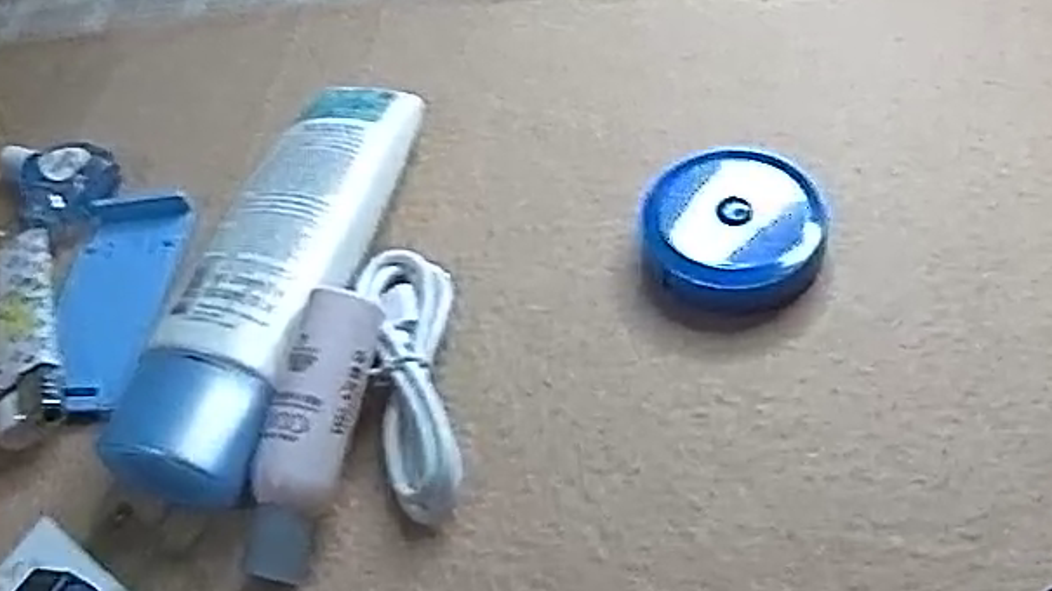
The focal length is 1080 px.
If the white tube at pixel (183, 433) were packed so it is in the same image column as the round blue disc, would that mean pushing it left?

no

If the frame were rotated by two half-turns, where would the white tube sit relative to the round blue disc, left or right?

left

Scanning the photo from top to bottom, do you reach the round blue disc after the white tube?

no

